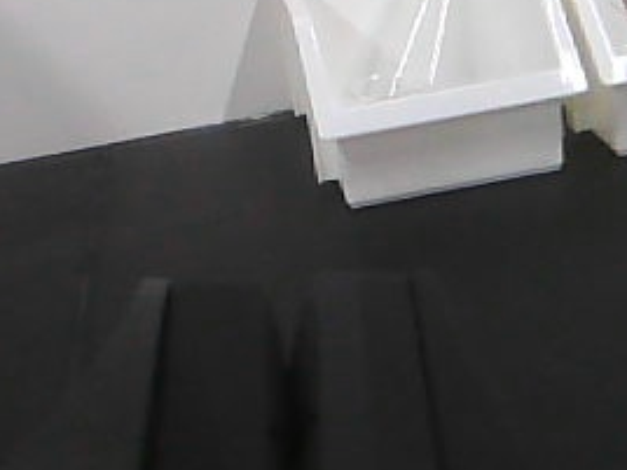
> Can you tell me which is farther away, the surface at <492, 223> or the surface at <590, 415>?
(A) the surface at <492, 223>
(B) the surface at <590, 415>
(A)
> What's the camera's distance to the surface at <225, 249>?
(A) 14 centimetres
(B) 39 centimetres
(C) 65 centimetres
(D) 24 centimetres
(C)
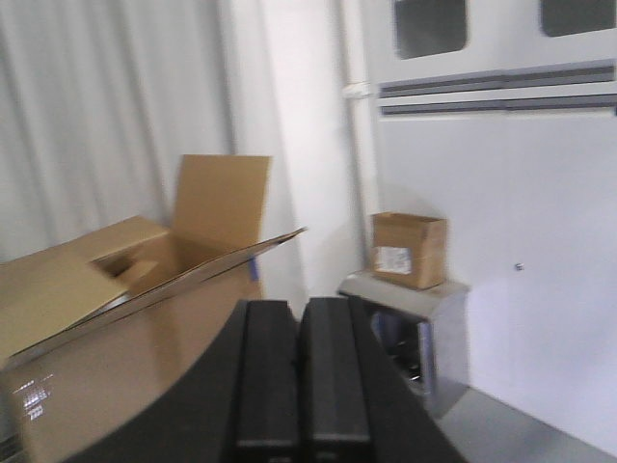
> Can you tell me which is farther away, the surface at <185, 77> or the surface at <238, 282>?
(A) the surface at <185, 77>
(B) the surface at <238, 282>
(A)
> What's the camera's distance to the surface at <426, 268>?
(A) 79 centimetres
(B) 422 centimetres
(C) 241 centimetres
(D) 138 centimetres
(D)
